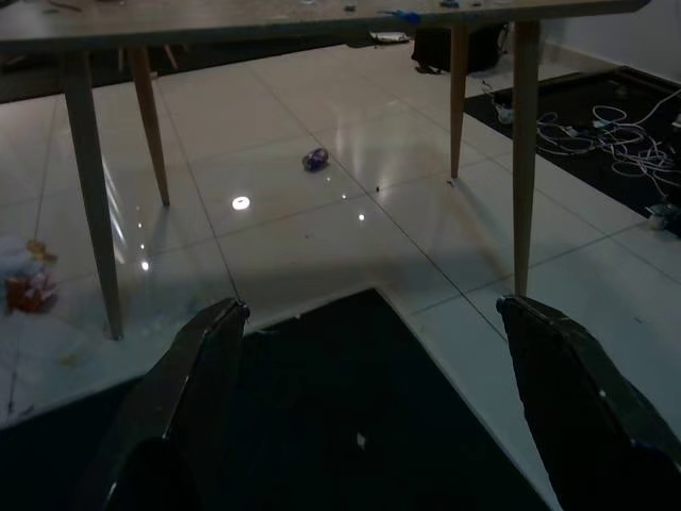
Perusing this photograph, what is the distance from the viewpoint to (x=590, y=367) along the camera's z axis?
75mm

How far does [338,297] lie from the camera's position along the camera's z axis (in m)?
1.065

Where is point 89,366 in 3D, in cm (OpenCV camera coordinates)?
(-54.8, 24.1, 93.6)

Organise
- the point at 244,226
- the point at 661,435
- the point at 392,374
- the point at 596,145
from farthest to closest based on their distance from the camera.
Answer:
the point at 596,145 → the point at 244,226 → the point at 392,374 → the point at 661,435

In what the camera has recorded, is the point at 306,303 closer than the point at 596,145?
Yes

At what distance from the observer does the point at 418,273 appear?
1.120 metres

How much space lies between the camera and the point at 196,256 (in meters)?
1.182

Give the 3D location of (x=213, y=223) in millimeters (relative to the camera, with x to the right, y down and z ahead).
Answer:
(-383, -97, 1286)

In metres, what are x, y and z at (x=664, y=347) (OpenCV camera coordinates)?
(0.702, 0.200, 0.936)

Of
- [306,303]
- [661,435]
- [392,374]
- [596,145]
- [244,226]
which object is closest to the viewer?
[661,435]

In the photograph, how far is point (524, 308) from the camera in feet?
0.331

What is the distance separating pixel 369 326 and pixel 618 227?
0.801 metres

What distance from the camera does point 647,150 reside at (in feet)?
4.866

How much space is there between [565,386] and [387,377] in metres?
0.855

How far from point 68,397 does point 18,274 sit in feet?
1.386

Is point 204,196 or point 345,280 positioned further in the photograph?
point 204,196

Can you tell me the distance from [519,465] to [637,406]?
83.1 centimetres

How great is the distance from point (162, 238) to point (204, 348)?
1257 millimetres

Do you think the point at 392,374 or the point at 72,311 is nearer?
the point at 392,374

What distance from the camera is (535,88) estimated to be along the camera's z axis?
2.651 feet

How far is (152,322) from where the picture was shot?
1020mm

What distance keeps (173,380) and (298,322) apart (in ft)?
3.111

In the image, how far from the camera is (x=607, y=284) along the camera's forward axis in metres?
1.077
